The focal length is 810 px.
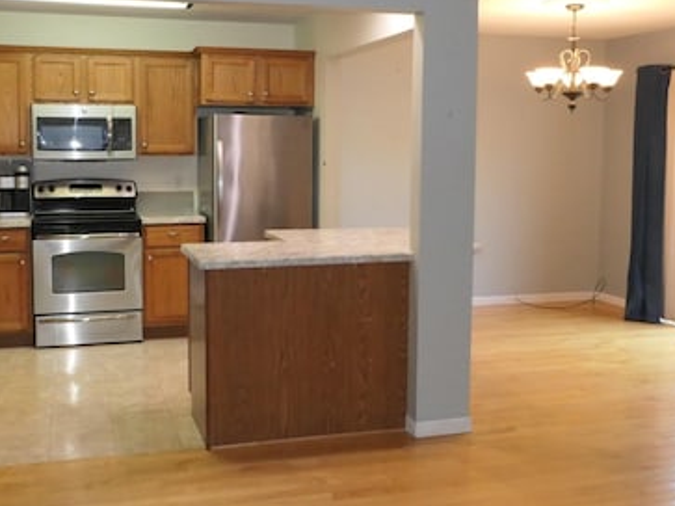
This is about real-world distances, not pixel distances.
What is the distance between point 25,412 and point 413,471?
2105 millimetres

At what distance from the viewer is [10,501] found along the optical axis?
10.7ft

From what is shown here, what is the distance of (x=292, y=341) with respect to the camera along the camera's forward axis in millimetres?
3904

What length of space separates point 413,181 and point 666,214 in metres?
3.47

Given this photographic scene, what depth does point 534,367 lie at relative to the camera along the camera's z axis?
532 cm

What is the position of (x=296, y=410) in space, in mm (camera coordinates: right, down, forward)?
(-199, 754, 3947)

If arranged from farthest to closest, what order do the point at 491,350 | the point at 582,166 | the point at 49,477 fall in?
the point at 582,166
the point at 491,350
the point at 49,477

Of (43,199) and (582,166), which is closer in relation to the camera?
(43,199)

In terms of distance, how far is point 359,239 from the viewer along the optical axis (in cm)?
447

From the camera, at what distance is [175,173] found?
6.55 meters

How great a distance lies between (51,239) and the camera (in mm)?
5620

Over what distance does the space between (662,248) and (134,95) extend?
437 centimetres

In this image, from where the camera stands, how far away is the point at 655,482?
3563 millimetres

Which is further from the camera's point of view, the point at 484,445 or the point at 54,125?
the point at 54,125

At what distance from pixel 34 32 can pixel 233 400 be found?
3708 millimetres

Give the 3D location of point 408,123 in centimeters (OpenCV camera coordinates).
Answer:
(58, -107, 665)

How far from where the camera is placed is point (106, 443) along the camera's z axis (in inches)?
153

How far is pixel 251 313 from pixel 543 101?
14.4 feet

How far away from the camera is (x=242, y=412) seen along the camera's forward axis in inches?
152

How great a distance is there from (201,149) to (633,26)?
3600 mm

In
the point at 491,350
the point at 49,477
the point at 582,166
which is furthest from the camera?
the point at 582,166

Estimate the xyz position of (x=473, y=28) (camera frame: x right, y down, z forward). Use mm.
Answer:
(656, -1085, 3885)

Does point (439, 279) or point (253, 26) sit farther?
point (253, 26)
